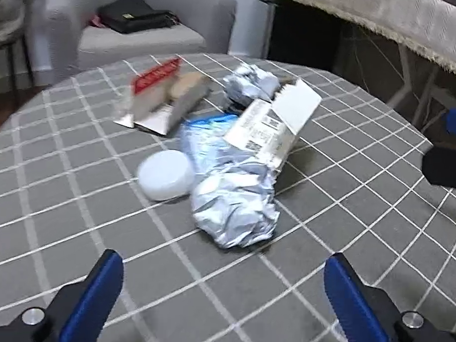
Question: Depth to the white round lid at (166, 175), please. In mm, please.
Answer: Approximately 205mm

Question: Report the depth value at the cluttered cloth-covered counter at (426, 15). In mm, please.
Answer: Approximately 673mm

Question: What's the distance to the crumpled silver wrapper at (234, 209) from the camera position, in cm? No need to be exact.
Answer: Approximately 17cm

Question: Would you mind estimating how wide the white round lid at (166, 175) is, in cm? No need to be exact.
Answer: Approximately 4cm

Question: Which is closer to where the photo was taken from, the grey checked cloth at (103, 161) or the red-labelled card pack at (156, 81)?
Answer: The grey checked cloth

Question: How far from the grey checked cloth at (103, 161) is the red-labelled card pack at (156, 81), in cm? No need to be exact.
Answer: Approximately 9cm

